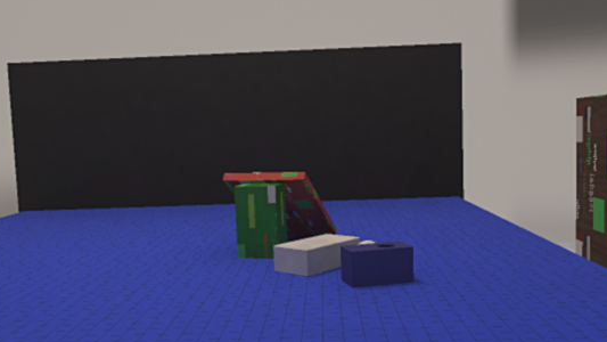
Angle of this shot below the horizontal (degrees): 3
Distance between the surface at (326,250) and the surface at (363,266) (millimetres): 85
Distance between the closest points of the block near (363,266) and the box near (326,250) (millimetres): 40
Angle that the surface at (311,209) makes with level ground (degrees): 32
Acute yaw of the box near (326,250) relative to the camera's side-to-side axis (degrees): 48
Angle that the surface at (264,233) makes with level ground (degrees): 90
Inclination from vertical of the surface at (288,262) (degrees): 0
